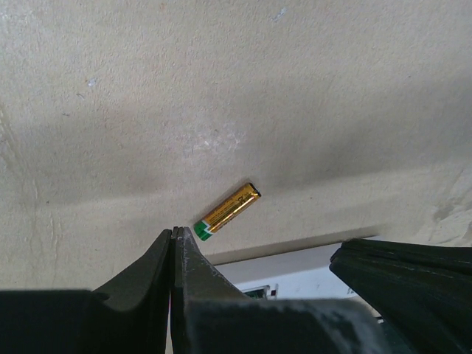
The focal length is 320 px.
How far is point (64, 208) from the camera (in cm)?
16.6
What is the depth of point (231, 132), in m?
0.166
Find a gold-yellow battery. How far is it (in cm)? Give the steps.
Location: (244, 197)
Endpoints: (197, 234), (255, 188)
Apparent span = sqrt((255 - 197)^2 + (234 - 188)^2) = 74 px
Physical span: about 4.2 cm
Depth = focal length * physical span / apparent span = 320 * 4.2 / 74 = 18.2 cm
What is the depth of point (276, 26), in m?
0.146
